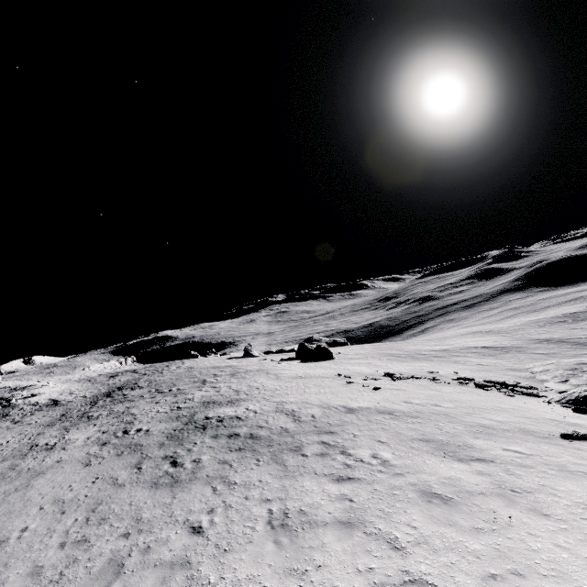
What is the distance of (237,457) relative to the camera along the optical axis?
1231 cm

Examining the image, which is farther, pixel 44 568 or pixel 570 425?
pixel 570 425

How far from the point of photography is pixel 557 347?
3975 cm

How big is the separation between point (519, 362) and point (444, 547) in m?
36.4

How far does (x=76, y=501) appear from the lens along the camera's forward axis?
1116 cm

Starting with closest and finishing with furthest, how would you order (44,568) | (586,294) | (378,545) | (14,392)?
(378,545), (44,568), (14,392), (586,294)

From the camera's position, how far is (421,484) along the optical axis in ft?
27.7

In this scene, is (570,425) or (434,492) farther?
(570,425)

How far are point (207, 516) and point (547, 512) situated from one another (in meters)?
8.64

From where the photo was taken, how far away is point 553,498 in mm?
7145

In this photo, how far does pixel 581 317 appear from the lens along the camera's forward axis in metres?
55.9

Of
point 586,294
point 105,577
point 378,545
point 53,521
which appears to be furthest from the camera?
point 586,294

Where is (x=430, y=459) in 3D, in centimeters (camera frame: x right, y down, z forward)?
(467, 567, 999)

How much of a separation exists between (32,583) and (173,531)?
3.27m

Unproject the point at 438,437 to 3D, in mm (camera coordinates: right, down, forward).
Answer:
(5859, 5785, 11828)

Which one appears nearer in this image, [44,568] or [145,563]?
[145,563]

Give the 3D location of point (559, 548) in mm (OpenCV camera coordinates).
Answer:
(5032, 4841, 5562)

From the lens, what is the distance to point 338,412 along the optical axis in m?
16.3

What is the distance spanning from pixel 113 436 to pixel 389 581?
1948cm

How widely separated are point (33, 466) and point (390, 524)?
19.9 metres

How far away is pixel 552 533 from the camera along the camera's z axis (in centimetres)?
602

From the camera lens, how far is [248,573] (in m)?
6.22

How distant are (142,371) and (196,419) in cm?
3856
